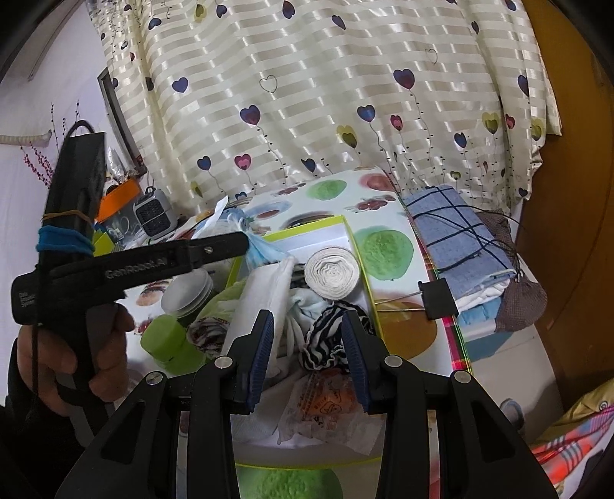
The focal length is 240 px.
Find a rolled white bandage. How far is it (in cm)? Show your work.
Pixel: (333, 274)
Endpoints: (313, 254), (353, 290)
Size in pixels = sqrt((353 - 313)^2 + (290 - 254)^2) = 54 px
Real size ≈ 4.3 cm
Distance = focal length * real size / size in pixels = 240 * 4.3 / 54 = 19.1 cm
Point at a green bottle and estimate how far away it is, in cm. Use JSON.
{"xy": [169, 341], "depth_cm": 18.3}
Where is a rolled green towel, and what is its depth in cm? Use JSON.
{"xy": [226, 299], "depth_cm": 21.4}
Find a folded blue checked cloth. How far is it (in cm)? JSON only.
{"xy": [456, 237], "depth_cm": 49.4}
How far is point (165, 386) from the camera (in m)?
0.061
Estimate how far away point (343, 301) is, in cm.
20.6
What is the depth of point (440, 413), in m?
0.062
